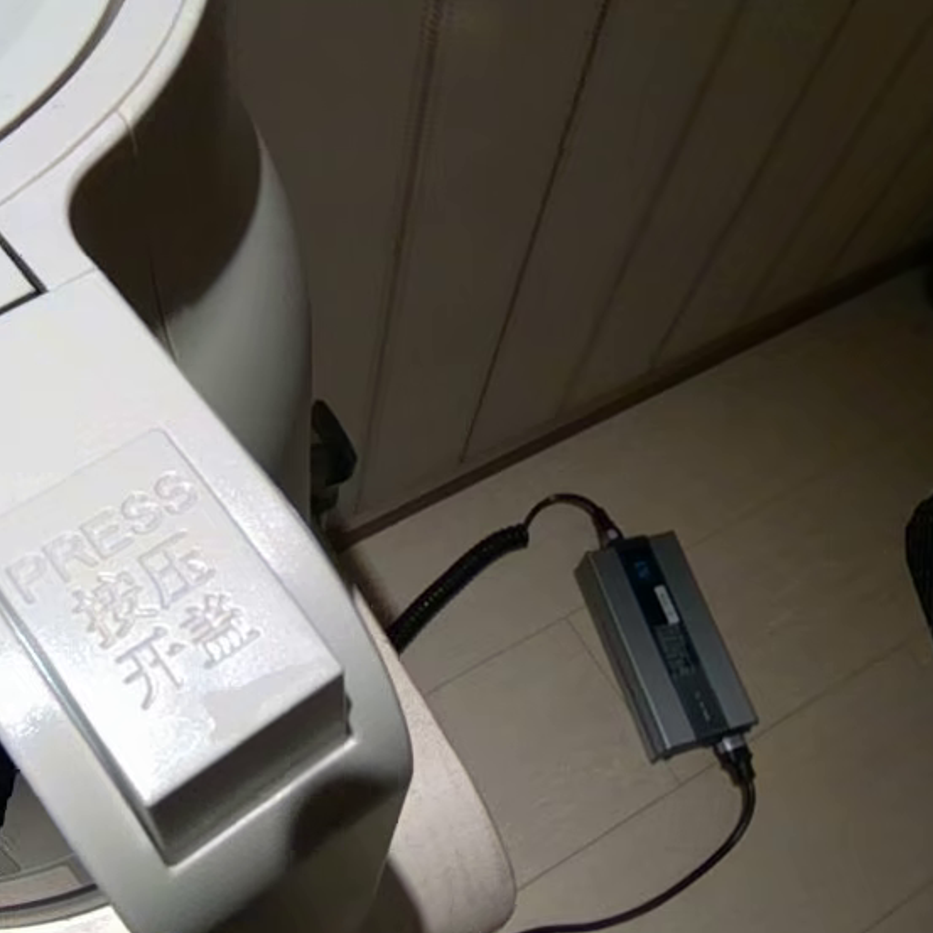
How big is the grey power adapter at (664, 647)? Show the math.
Actual size ≈ 22.8 cm
Endpoints: (618, 539), (707, 747)
Size in the image = √((707 − 618)² + (747 − 539)²) = 226 px
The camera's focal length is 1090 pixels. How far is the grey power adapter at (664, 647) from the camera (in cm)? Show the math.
Distance = focal length × actual size / size in the image = 1090 × 22.8 / 226 = 110.0 cm
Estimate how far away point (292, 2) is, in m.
0.523
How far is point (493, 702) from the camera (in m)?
1.099
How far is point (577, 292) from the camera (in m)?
0.959
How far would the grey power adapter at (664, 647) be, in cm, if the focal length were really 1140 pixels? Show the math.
Distance = focal length × actual size / size in the image = 1140 × 22.8 / 226 = 115.0 cm
